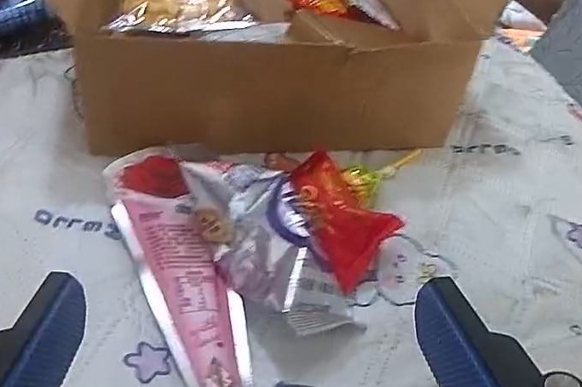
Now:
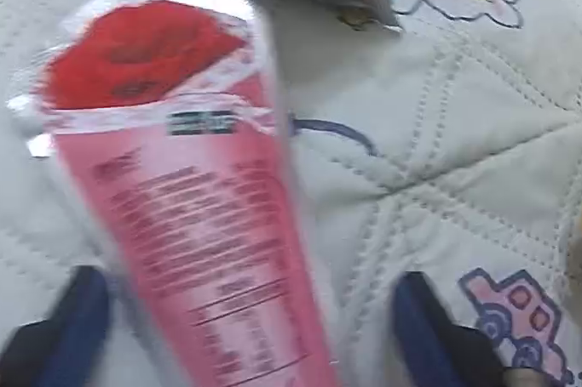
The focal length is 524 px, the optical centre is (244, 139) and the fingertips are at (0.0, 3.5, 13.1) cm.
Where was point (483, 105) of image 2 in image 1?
[412, 365]
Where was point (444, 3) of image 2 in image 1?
[394, 294]
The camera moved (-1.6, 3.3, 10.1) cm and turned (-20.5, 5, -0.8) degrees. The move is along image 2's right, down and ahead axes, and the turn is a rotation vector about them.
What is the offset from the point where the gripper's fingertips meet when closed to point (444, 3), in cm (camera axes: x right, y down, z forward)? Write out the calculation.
Match in image 1: (394, 294)
Lens distortion: large, but it has little effect on this depth
Corrected for the turn = (394, 294) rotated by (20.5, -5, 0.8) degrees = (340, 103)
Shift in x = 340 - 444 = -104 px
Pixels from centre = 340 - 244 = 96 px
Depth = (focal length * move right - pixels from centre * move ahead) / shift = (524 * (-1.6) - 96 * 10.1) / (-104) = (-838.4 - 969.6) / (-104) = -1808 / (-104) = 17.4 cm
Right of the camera ~ 7.2 cm
Down from the camera ~ -4.9 cm
From the fingertips = (right, down, depth) - fingertips = (7.2, -4.9, 17.4) - (0.0, 3.5, 13.1) = (7.2, -8.4, 4.3) cm
Would closing now pinch that exact spot? no
